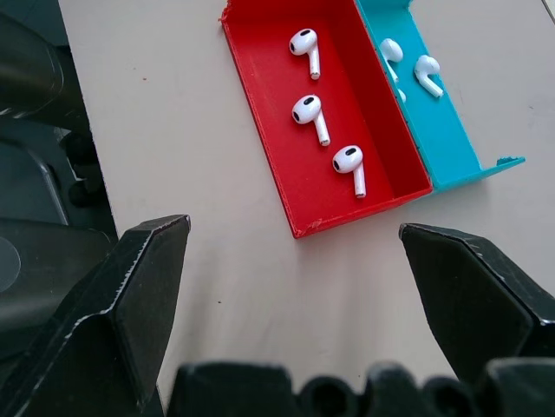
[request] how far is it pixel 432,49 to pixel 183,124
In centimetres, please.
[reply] approximately 19.9 cm
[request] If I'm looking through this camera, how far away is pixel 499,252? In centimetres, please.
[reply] approximately 7.1 cm
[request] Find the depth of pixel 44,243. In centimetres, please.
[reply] approximately 31.0 cm
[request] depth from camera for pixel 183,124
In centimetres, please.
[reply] approximately 19.5 cm
